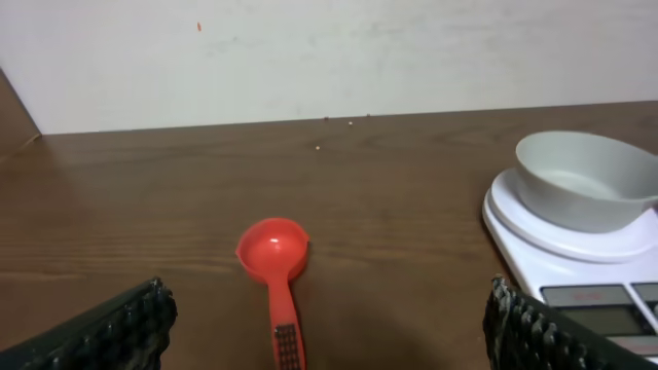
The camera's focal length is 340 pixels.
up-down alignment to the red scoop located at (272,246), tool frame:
5 in down
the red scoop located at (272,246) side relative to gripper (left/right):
Left
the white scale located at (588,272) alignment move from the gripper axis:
8 in to the right; 4 in down
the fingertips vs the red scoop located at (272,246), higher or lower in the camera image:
Lower
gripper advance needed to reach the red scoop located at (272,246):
8 in
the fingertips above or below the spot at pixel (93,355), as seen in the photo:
Above
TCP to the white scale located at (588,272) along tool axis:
6 in
